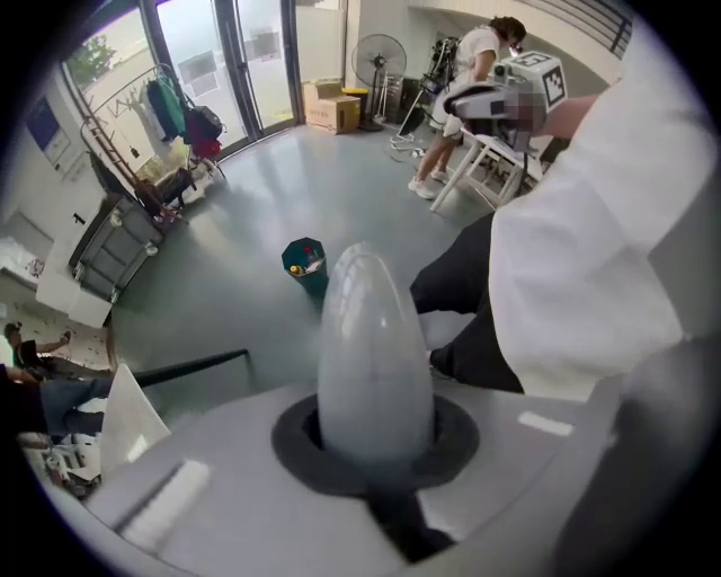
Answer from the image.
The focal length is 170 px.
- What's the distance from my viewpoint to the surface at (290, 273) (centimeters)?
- 81.0 centimetres
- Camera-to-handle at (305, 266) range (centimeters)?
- 96.6 centimetres
